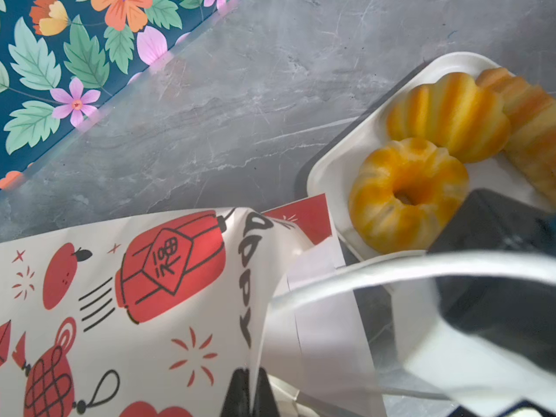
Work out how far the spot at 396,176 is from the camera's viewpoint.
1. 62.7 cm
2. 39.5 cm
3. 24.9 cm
3
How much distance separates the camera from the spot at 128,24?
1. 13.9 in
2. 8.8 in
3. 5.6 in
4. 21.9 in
1
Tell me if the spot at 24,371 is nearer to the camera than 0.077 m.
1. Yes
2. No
2
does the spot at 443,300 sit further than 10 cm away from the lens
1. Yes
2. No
2
